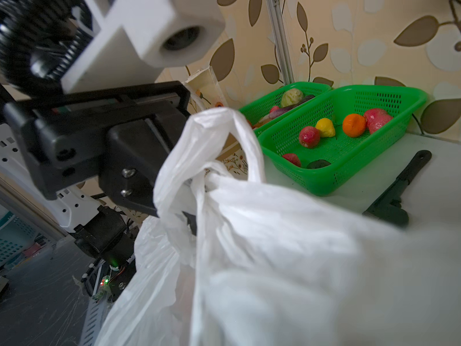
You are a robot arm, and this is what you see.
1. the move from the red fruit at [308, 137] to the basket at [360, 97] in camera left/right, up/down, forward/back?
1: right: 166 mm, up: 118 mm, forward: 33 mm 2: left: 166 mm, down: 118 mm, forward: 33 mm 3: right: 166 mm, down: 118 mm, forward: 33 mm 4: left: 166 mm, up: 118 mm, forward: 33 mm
1
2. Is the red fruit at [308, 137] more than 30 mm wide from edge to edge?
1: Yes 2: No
1
